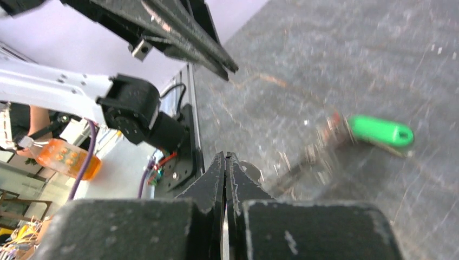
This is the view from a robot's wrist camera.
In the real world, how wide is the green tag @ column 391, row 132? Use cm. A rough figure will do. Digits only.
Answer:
2
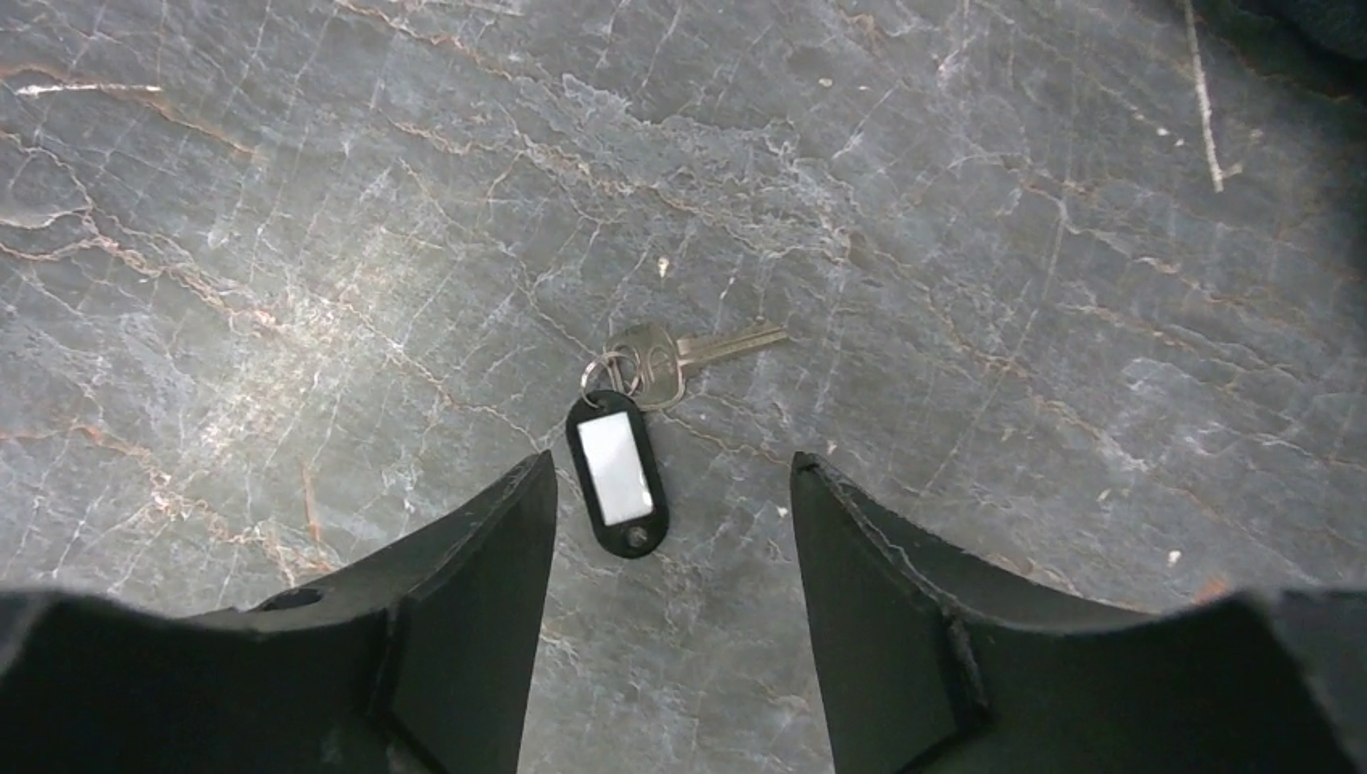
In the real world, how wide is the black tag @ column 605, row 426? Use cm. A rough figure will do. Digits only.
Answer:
2
